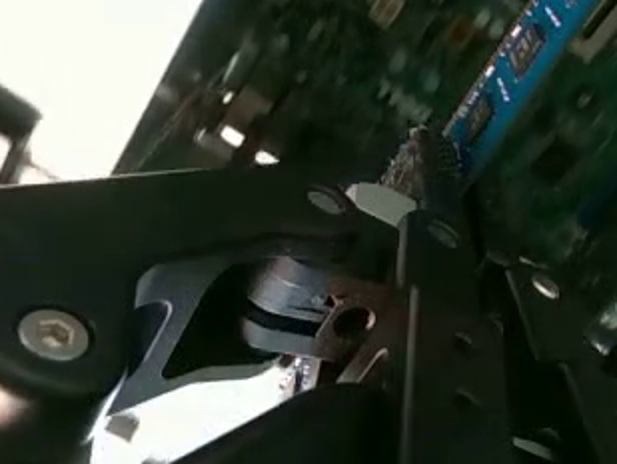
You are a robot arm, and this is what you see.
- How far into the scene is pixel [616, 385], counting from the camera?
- roughly 10.1 cm
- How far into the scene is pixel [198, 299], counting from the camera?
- roughly 10.2 cm
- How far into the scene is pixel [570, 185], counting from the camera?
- roughly 34.8 cm
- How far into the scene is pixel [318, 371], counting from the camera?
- roughly 11.5 cm
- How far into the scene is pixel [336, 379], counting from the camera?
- roughly 11.3 cm
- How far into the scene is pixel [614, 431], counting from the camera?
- roughly 9.1 cm
